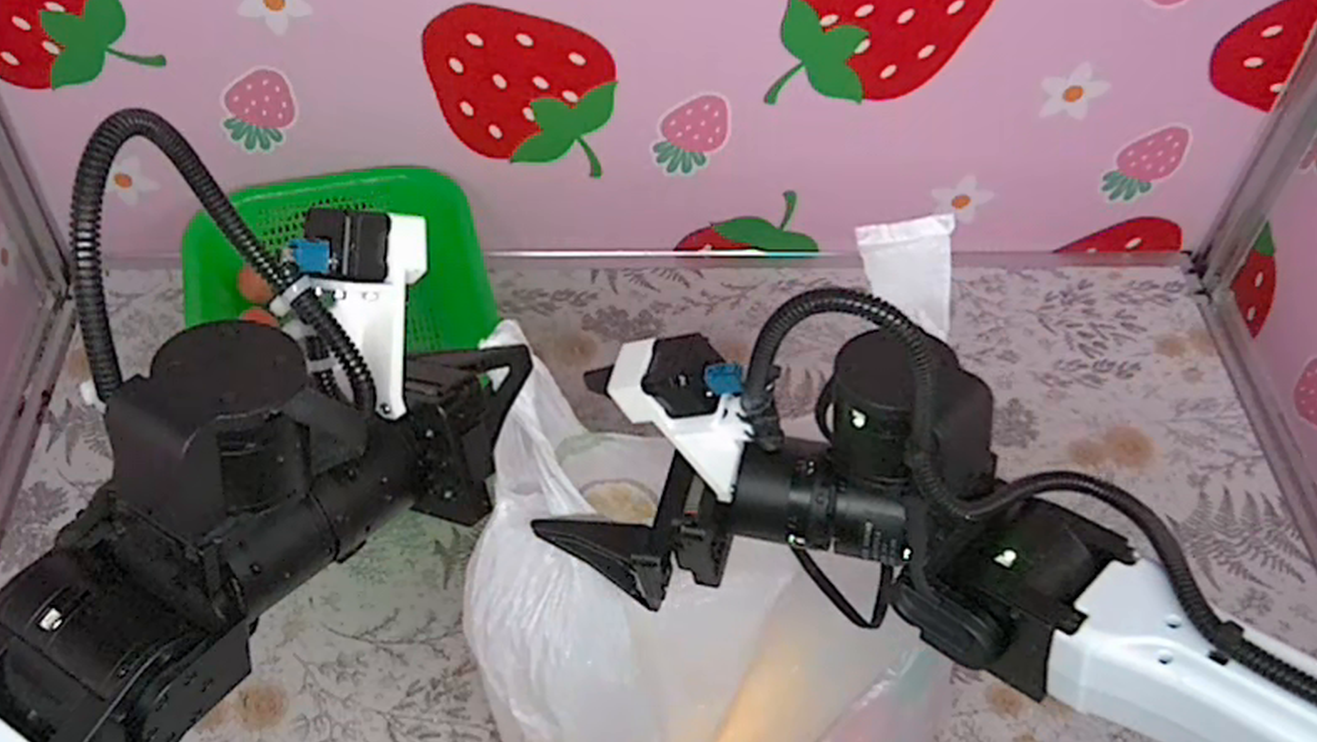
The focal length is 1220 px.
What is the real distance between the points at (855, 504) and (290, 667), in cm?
53.3
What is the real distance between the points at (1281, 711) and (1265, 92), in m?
0.84
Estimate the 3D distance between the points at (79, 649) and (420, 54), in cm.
76.3
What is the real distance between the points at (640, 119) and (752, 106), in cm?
10.6
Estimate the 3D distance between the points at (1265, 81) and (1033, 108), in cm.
20.7
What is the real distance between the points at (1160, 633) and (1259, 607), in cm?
57.7
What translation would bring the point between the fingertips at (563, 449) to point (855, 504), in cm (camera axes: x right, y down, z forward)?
14.6, 2.3, -8.2
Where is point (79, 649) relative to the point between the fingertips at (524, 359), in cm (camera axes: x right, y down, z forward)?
-15.4, 10.8, -19.0
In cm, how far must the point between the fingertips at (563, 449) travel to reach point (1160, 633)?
31.4
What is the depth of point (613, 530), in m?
0.62
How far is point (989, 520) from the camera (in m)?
0.58
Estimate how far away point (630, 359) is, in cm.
59.1
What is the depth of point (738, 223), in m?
1.25
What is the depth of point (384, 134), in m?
1.17
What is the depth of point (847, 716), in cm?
81.3
